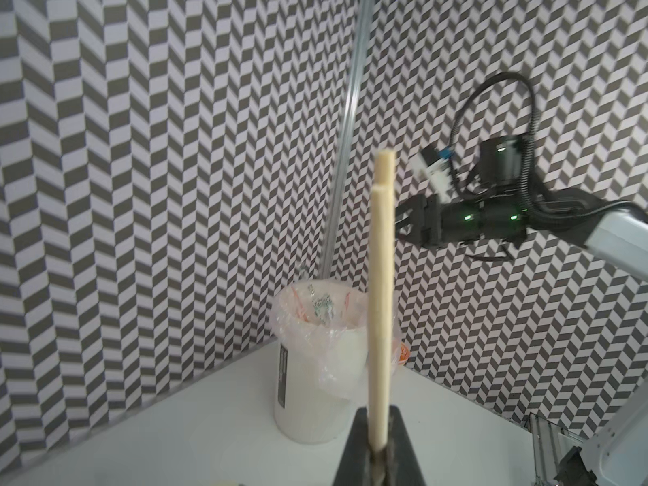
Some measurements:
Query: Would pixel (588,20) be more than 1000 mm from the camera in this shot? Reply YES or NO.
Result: NO
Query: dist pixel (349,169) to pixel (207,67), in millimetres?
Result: 430 mm
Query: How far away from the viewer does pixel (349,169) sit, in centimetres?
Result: 83.2 cm
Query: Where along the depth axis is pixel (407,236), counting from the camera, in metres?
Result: 0.382 m
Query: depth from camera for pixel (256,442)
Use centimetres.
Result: 50.5 cm
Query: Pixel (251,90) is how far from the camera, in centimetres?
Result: 57.9 cm
